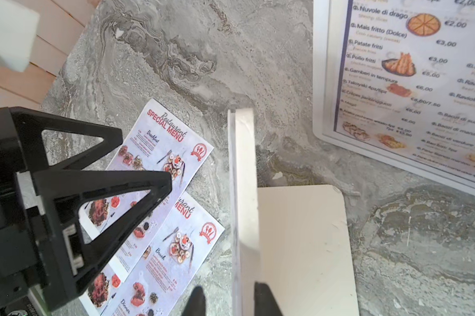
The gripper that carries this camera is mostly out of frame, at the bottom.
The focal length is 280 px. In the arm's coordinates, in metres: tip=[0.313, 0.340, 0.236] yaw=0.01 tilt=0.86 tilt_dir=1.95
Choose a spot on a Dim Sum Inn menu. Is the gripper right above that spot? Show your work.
Dim Sum Inn menu: pixel (129, 305)
Where the gripper would land: (316, 263)
Offset right in the image ~ -0.239 m
Offset up in the image ~ -0.056 m
Image right, in the arm's axes = (cos(yaw), sin(yaw)) = (cos(0.01), sin(0.01)) = (1.000, 0.010)
Image up, in the arm's axes = (-sin(yaw), cos(yaw)) = (-0.010, 1.000)
Move = offset right * image right + offset up * image up = -0.239 * (1.000, 0.010) + (-0.056) * (-0.010, 1.000) = (-0.238, -0.058) m
Goal = tip + move = (0.313, 0.340) + (-0.238, -0.058) = (0.075, 0.282) m
Length of the move = sqrt((-0.238)**2 + (-0.058)**2) = 0.245 m
Lined up (within 0.02 m)? 0.245 >= 0.02, so no
